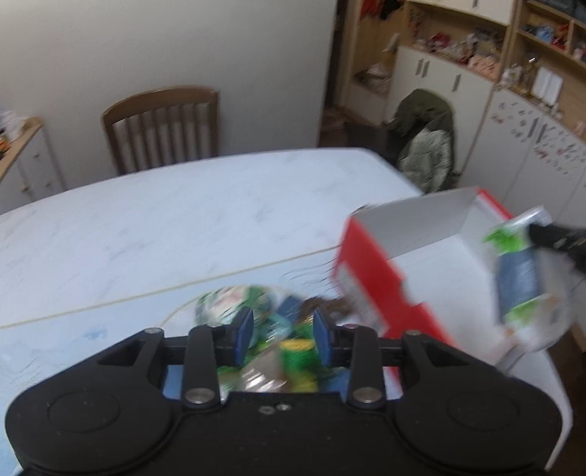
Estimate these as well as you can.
* **the point at <258, 185> distance from viewpoint:** 501 mm.
* **camera depth of the point at <118, 313>:** 292 mm.
* **distance from camera to the point at <169, 131>:** 983 mm.
* **the point at <153, 339>/the point at <324, 234> closer to camera:** The point at <153, 339>.
* **the point at <485, 339> z distance from camera:** 307 mm.
* **the point at <153, 339> → the point at <169, 131> length:** 1097 mm.
* **depth reading for the point at <305, 339>:** 270 mm.
